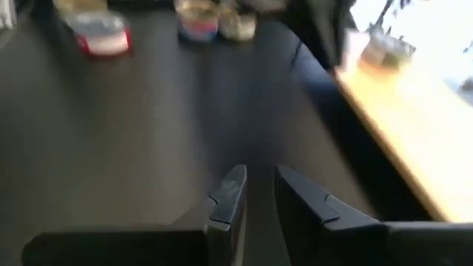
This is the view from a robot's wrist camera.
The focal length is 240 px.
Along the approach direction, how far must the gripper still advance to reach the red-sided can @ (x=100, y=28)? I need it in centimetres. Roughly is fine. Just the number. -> 33
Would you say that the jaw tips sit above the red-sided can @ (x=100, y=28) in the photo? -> no
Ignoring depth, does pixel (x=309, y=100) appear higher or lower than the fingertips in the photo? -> higher
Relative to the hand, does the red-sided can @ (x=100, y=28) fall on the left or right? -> left
